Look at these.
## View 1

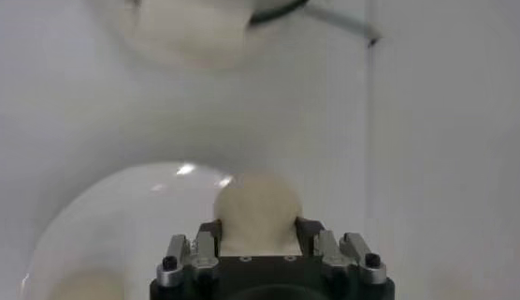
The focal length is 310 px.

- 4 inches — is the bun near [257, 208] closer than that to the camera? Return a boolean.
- False
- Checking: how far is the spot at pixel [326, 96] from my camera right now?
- 19.4 inches.
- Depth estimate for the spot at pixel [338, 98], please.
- 19.7 inches.
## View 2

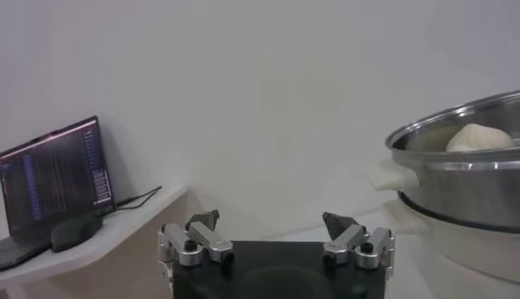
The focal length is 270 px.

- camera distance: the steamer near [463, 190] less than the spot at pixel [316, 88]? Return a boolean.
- True
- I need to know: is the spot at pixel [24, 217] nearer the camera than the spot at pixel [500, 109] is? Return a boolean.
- False
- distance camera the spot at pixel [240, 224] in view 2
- 27.7 inches.
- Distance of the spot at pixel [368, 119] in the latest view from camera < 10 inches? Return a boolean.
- False
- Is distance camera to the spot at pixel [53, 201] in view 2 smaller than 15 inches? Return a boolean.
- False
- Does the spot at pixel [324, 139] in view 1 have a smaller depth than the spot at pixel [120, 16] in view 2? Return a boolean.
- True
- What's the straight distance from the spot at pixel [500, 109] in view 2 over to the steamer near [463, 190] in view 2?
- 9.4 inches.
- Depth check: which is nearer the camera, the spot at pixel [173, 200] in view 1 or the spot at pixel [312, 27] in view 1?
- The spot at pixel [173, 200] in view 1.
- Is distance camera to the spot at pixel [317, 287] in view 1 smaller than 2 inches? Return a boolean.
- False
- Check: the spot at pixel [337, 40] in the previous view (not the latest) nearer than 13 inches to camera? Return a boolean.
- False
